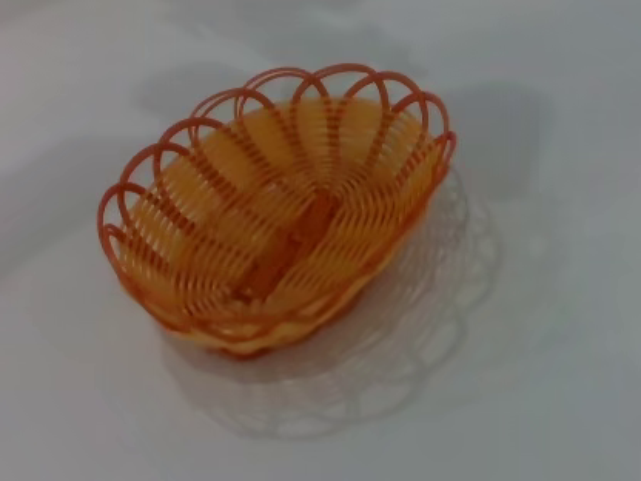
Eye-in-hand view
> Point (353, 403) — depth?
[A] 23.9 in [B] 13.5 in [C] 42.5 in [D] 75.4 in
B
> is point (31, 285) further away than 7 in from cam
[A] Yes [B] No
A
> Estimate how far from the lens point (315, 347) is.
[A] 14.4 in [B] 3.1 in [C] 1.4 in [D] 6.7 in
A
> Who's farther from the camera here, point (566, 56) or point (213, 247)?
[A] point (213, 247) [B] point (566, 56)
B
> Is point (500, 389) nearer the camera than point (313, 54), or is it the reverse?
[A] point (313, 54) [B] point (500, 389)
B
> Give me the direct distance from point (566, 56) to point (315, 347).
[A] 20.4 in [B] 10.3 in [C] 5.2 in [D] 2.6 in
B
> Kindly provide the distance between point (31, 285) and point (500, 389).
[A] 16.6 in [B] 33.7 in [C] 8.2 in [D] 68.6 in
C
